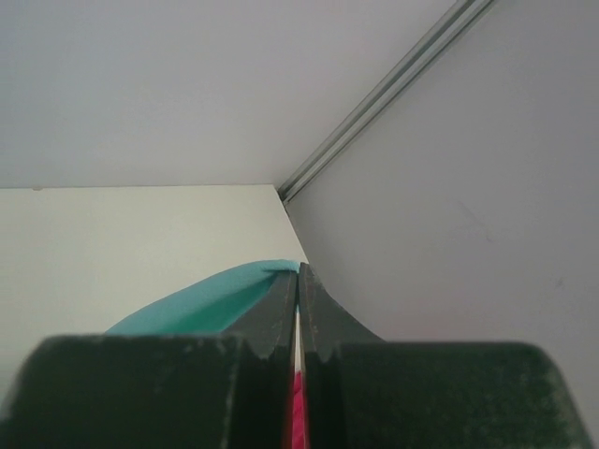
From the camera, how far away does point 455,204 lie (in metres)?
0.550

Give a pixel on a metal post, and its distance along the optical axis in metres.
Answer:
[393,84], 0.586 metres

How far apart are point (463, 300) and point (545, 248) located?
137 millimetres

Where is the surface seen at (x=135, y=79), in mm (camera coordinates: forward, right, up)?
(397, -181, 164)

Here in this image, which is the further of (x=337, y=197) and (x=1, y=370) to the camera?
(x=337, y=197)

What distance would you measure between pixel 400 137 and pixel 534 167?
0.207 metres

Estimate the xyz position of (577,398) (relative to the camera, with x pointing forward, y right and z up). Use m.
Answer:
(0.461, 0.352, -0.215)

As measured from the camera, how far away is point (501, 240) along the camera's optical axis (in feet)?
1.671

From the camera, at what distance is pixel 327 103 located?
587 mm

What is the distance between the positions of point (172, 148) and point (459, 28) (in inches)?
17.35

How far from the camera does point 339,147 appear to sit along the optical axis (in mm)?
683

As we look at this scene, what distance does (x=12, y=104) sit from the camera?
0.363 meters

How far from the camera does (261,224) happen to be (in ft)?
2.235

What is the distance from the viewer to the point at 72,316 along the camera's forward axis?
0.423m

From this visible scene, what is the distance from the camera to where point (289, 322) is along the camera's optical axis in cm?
8.9

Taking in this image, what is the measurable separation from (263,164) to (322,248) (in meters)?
0.211

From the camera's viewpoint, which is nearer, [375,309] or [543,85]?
[543,85]

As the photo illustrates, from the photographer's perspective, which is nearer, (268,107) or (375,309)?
(268,107)
